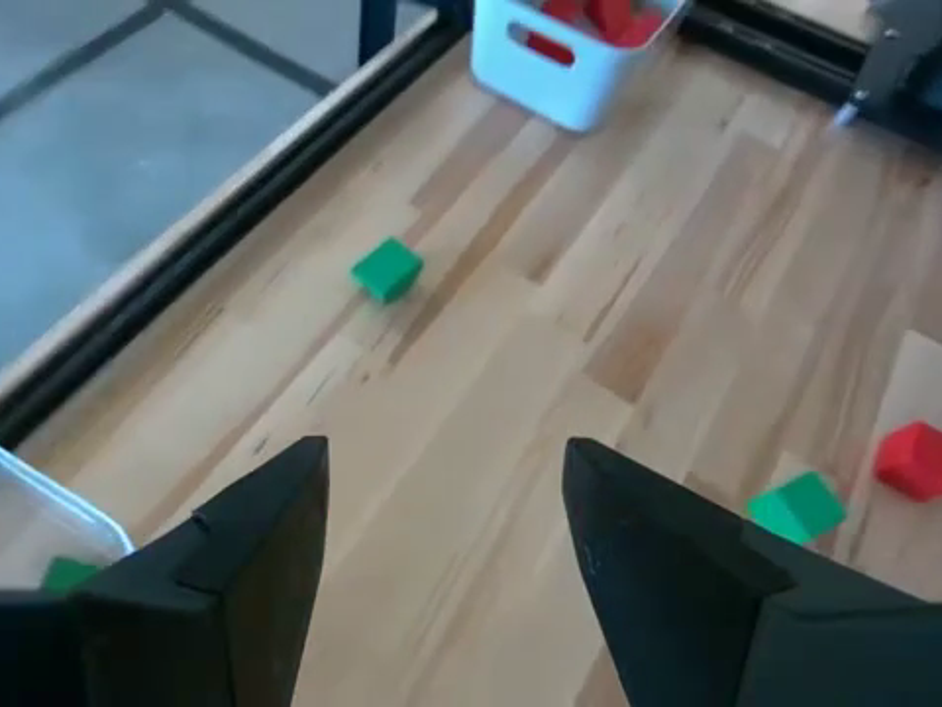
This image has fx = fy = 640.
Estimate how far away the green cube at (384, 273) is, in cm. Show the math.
Actual size: about 4.0 cm
Edges: (367, 291), (409, 249)
Apparent size = sqrt((409 - 367)^2 + (291 - 249)^2) = 59 px
Depth = focal length * actual size / apparent size = 640 * 4.0 / 59 = 43.4 cm
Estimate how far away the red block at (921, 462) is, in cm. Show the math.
Actual size: about 4.0 cm
Edges: (906, 493), (937, 431)
Apparent size = sqrt((937 - 906)^2 + (493 - 431)^2) = 69 px
Depth = focal length * actual size / apparent size = 640 * 4.0 / 69 = 37.1 cm
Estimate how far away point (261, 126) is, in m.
1.713
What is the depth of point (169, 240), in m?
0.416
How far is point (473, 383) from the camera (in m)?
0.396
